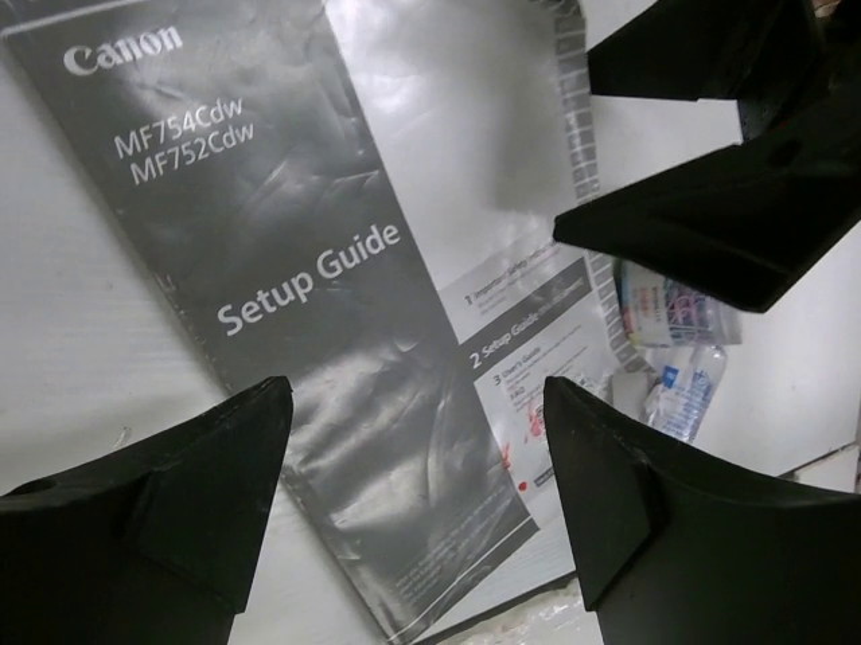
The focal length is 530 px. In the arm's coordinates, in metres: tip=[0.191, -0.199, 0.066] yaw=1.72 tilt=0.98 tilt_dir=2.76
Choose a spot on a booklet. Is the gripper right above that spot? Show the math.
Booklet: pixel (210, 117)
Spot straight below the gripper: (323, 363)
Gap right in the picture ≈ -0.038 m
Gap up in the picture ≈ 0.082 m
Picture right, in the arm's axes = (cos(yaw), sin(yaw)) = (cos(1.72), sin(1.72)) = (-0.149, 0.989)
Picture up, in the arm's axes = (-sin(yaw), cos(yaw)) = (-0.989, -0.149)
Move = gap right × picture right + gap up × picture up = -0.038 × (-0.149, 0.989) + 0.082 × (-0.989, -0.149) = (-0.075, -0.050) m
Target = tip + move = (0.191, -0.199) + (-0.075, -0.050) = (0.116, -0.249) m
Distance to move = √((-0.075)² + (-0.050)²) = 0.090 m
Lined up (within 0.02 m)? 0.090 ≥ 0.02, so no
